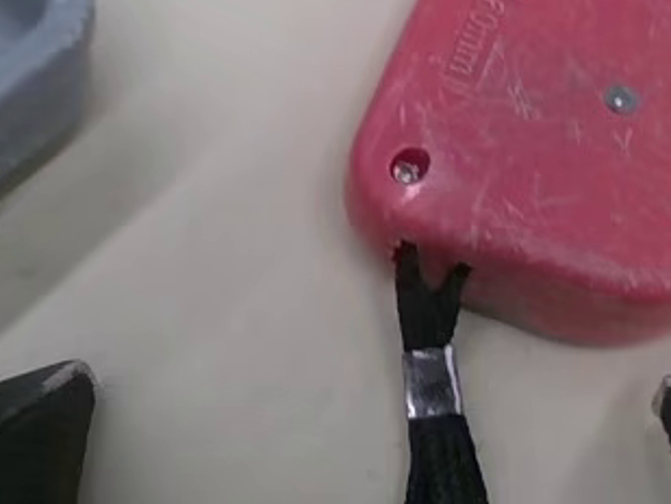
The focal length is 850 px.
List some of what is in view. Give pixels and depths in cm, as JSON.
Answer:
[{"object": "red tape measure", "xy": [598, 111], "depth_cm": 11.2}]

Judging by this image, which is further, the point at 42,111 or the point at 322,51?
the point at 322,51

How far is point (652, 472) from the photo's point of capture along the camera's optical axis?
0.102 m

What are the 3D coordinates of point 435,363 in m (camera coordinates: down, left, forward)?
(0.014, -0.012, 0.104)

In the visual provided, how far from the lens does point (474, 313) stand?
0.111m

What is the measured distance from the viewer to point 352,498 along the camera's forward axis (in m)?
0.097

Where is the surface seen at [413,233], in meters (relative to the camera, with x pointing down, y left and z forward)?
(-0.002, -0.009, 0.104)

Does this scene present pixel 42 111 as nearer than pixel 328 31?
Yes

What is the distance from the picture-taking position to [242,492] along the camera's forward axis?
0.316ft

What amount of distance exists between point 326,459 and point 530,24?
0.206 feet

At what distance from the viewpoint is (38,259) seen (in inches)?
4.20

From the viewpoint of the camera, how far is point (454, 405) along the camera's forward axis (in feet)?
0.337

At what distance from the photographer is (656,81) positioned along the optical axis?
11.5cm

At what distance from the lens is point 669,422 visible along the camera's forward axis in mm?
103

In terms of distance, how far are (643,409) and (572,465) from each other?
1.3 centimetres

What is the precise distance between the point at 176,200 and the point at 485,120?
0.134 ft
